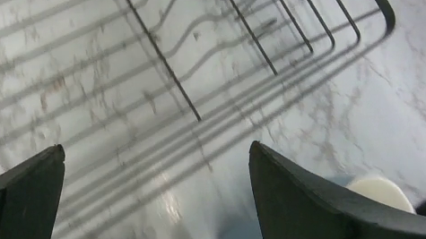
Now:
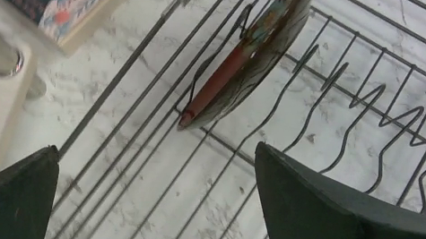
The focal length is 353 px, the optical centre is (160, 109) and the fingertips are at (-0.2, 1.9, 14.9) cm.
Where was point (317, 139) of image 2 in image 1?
[200, 37]
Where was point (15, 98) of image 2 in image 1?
out of view
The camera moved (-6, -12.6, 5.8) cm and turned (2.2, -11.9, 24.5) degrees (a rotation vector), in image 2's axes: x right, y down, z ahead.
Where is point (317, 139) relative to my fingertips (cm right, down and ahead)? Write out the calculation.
Match in image 1: (200, 37)
Lens distortion: small
With the camera's turn undone = (200, 37) rotated by (-2.2, 11.9, -24.5) degrees = (242, 22)
Shift in y = 22 - 139 = -117 px
Pixels from centre = 22 - 109 = -87 px
Depth = (focal length · move down - pixels from centre · move ahead) / shift = (353 · (-12.6) - (-87) · 5.8) / (-117) = (-4447.8 - (-504.6)) / (-117) = -3943.2 / (-117) = 33.7 cm
Right of the camera = (x - centre x) · depth / focal length = (317 - 160) · 33.7 / 353 = 15.0 cm
Down from the camera = (y - centre y) · depth / focal length = (139 - 109) · 33.7 / 353 = 2.9 cm
From the fingertips = (right, down, depth) - fingertips = (15.0, 2.9, 33.7) - (-0.2, 1.9, 14.9) = (15.2, 1.0, 18.8) cm
If I closed now, would that point be between the fingertips? no
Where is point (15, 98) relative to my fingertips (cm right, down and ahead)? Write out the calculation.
Match in image 1: out of view, so can't triangulate
Depth ≈ 29.4 cm
Right of the camera = (x - centre x) · depth / focal length = (15 - 160) · 29.4 / 353 = -12.1 cm
Down from the camera = (y - centre y) · depth / focal length = (98 - 109) · 29.4 / 353 = -0.9 cm
From the fingertips = (right, down, depth) - fingertips = (-12.1, -0.9, 29.4) - (-0.2, 1.9, 14.9) = (-11.9, -2.8, 14.5) cm
If I closed now, would that point be between the fingertips? no
